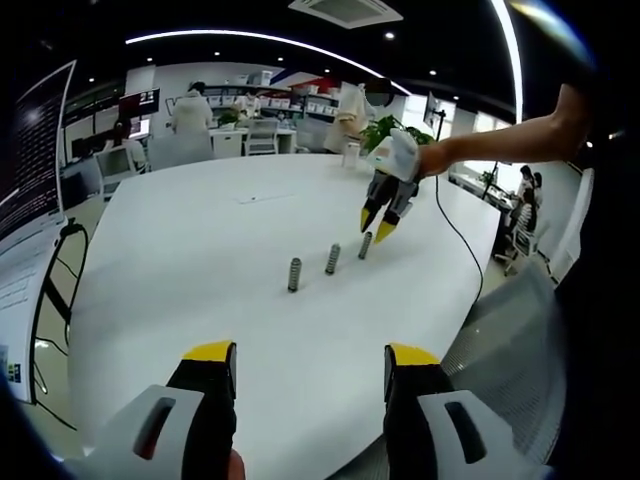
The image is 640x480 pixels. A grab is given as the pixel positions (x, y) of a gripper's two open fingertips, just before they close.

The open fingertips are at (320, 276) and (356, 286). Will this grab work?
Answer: No

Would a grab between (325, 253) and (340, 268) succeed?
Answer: Yes

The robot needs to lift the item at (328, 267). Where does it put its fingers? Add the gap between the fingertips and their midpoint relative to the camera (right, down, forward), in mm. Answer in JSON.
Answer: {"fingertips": [[320, 263], [344, 258]], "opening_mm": 48, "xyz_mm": [30, 19, 352]}

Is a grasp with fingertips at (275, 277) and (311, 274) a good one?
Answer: Yes

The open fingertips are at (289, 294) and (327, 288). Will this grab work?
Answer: No

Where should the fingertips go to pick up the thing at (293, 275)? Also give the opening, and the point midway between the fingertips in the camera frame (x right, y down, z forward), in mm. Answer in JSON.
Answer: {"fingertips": [[283, 275], [305, 277]], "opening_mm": 32, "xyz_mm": [-30, 40, 307]}

